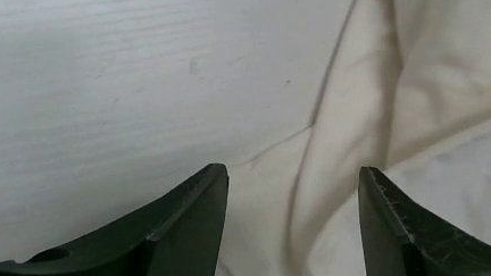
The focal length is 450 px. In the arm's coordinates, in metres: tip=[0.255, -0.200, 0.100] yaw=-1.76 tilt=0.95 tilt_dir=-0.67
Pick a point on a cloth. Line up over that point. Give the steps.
Cloth: at (421, 103)
Going straight down, the gripper lands at: (203, 147)
Offset right in the picture ≈ 0.125 m
Offset up in the picture ≈ 0.020 m
Picture right, in the arm's axes = (cos(yaw), sin(yaw)) = (cos(-1.76), sin(-1.76)) = (-0.188, -0.982)
Picture up, in the arm's axes = (-sin(yaw), cos(yaw)) = (0.982, -0.188)
Move = offset right * picture right + offset up * picture up = 0.125 * (-0.188, -0.982) + 0.020 * (0.982, -0.188) = (-0.004, -0.127) m
New position = tip + move = (0.255, -0.200) + (-0.004, -0.127) = (0.251, -0.327) m
Length of the move = sqrt((-0.004)^2 + (-0.127)^2) = 0.127 m
Lined up already (within 0.02 m)? 0.127 >= 0.02, so no
